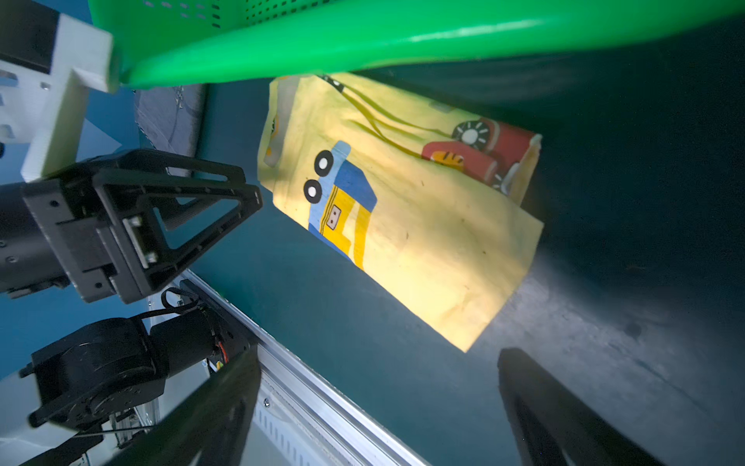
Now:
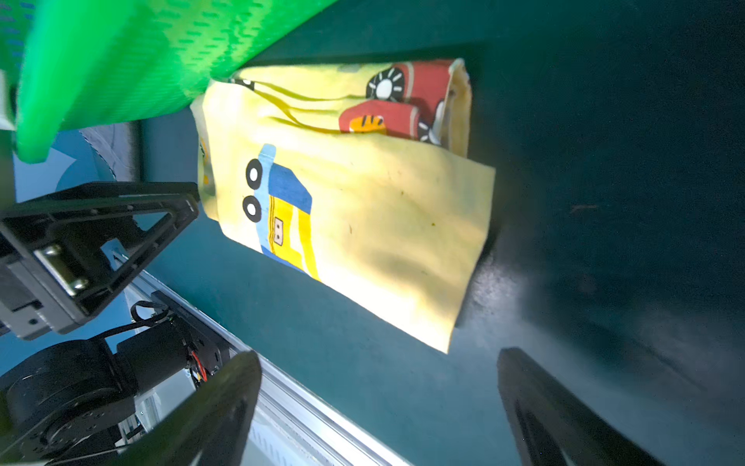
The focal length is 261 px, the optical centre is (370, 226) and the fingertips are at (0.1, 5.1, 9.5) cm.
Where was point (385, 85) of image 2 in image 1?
[471, 133]
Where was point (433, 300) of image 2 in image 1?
[467, 309]
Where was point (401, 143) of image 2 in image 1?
[475, 184]
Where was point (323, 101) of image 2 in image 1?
[410, 126]
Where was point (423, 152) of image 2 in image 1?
[492, 196]
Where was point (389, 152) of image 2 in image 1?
[463, 188]
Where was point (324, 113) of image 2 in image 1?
[408, 136]
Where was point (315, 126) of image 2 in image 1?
[398, 143]
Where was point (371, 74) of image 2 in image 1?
[461, 120]
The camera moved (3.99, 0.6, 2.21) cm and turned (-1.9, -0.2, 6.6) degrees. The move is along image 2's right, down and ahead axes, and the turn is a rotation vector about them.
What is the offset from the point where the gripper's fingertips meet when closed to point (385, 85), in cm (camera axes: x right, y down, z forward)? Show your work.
Same point in image 1: (471, 133)
Lens distortion: small
Without the rotation = (471, 133) rotated by (1.9, 0.2, -6.6) degrees = (461, 112)
Disparity in x = 461 - 385 = 76 px
Pixels from centre = 461 - 370 = 91 px
Depth = (focal length * move right - pixels from centre * move ahead) / disparity = (261 * 3.99 - 91 * 2.21) / 76 = (1041.39 - 201.11) / 76 = 840.28 / 76 = 11.1 cm
Right of the camera: about 0.6 cm
Down from the camera: about -5.5 cm
From the fingertips = (right, down, depth) - fingertips = (0.6, -5.5, 11.1) - (0.1, 5.1, 9.5) = (0.5, -10.6, 1.6) cm
Would closing now pinch that exact spot? no
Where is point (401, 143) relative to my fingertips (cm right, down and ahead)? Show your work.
Same point in image 1: (475, 184)
Lens distortion: small
Without the rotation = (475, 184) rotated by (1.9, 0.2, -6.6) degrees = (471, 163)
Disparity in x = 471 - 401 = 70 px
Pixels from centre = 471 - 370 = 101 px
Depth = (focal length * move right - pixels from centre * move ahead) / disparity = (261 * 3.99 - 101 * 2.21) / 70 = (1041.39 - 223.21) / 70 = 818.18 / 70 = 11.7 cm
Right of the camera: about 1.4 cm
Down from the camera: about -3.4 cm
From the fingertips = (right, down, depth) - fingertips = (1.4, -3.4, 11.7) - (0.1, 5.1, 9.5) = (1.3, -8.5, 2.2) cm
Would closing now pinch that exact spot? no
